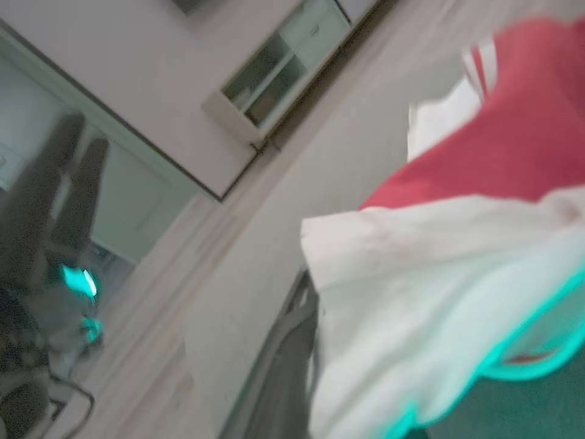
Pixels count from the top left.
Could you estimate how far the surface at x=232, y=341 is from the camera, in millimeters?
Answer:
Approx. 316 millimeters
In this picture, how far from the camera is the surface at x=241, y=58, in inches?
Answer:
Approx. 80.5 inches
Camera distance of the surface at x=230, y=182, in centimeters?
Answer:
Approx. 215.5 centimeters
